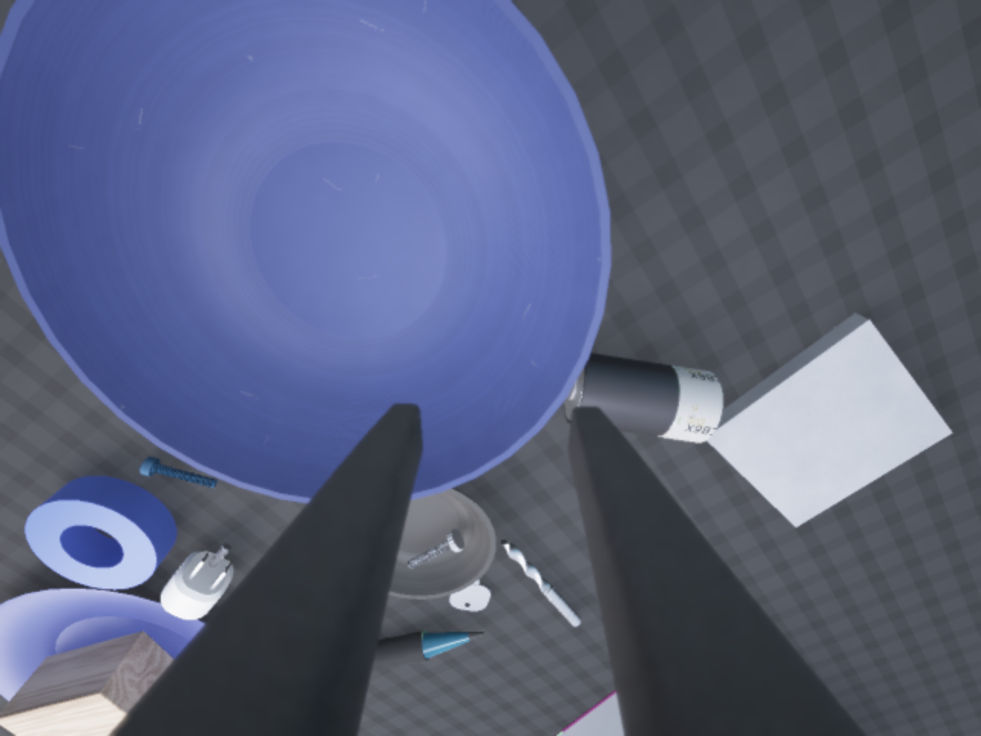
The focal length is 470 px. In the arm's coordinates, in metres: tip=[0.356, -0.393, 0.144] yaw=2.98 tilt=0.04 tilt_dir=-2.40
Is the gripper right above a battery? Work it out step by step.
Battery: at (649, 397)
Where the gripper would land: (492, 298)
Error right in the picture ≈ 0.066 m
Error up in the picture ≈ -0.037 m
Picture right, in the arm's axes = (cos(yaw), sin(yaw)) = (cos(2.98), sin(2.98)) = (-0.987, 0.161)
Picture up, in the arm's axes = (-sin(yaw), cos(yaw)) = (-0.161, -0.987)
Move = error right * picture right + error up * picture up = 0.066 * (-0.987, 0.161) + (-0.037) * (-0.161, -0.987) = (-0.059, 0.047) m
Goal = tip + move = (0.356, -0.393) + (-0.059, 0.047) = (0.297, -0.346) m
Length of the move = sqrt((-0.059)^2 + 0.047^2) = 0.075 m
Lined up (within 0.02 m)? 0.075 >= 0.02, so no
